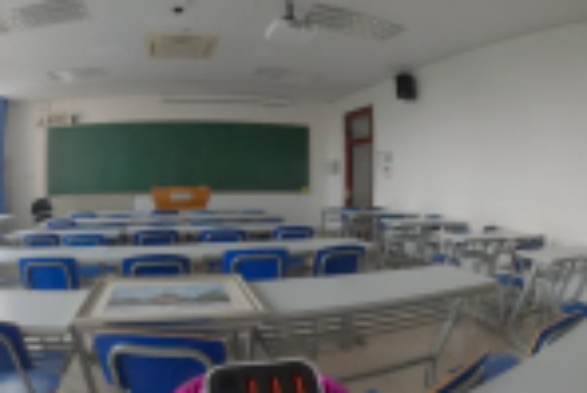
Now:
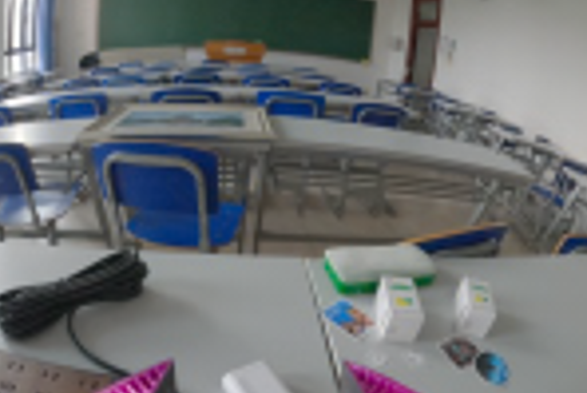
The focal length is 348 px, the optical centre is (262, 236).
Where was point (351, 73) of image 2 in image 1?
[294, 205]
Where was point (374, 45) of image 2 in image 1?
[312, 172]
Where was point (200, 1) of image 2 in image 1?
[144, 145]
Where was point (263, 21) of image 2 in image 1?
[205, 163]
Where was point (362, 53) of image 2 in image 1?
[302, 182]
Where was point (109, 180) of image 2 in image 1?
[114, 369]
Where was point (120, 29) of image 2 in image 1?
[68, 174]
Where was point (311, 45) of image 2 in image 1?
[252, 182]
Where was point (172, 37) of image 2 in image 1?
[119, 183]
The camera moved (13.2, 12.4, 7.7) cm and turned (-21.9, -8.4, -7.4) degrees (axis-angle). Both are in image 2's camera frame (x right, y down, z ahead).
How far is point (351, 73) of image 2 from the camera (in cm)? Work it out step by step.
Match in image 1: (294, 205)
Lens distortion: too large to triangulate
Depth by eye ≈ 647.9 cm
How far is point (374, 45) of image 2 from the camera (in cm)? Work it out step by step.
Match in image 1: (312, 172)
Lens distortion: too large to triangulate
Depth by eye ≈ 618.2 cm
